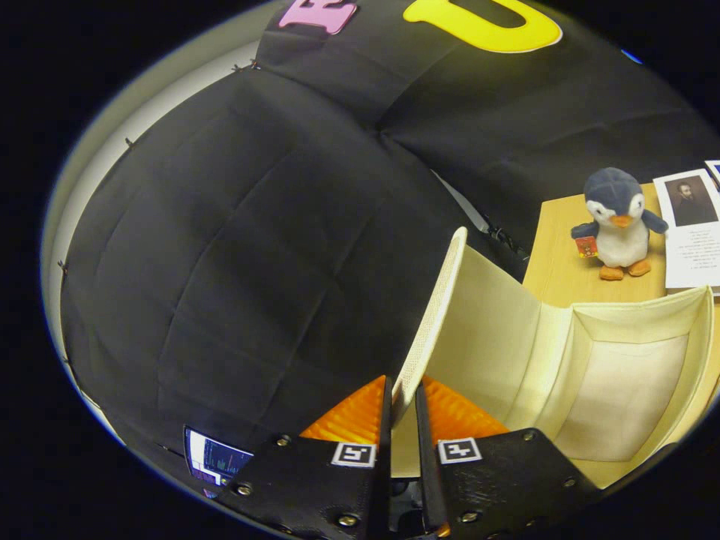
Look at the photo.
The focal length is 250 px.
Query: Find the depth of point (267, 249).
A: 30.7cm
B: 102.9cm
C: 68.8cm
D: 45.9cm
Result: C
Query: how far between point (562, 404) and point (267, 249)
A: 134.8cm
B: 78.5cm
Result: B
Query: Could you figure out which of point (218, 199) and point (570, 411) is farther away?
A: point (570, 411)
B: point (218, 199)
Result: B
Query: For the log: distance between point (430, 262) and point (218, 199)?
A: 76.1cm
B: 157.9cm
C: 109.7cm
Result: A
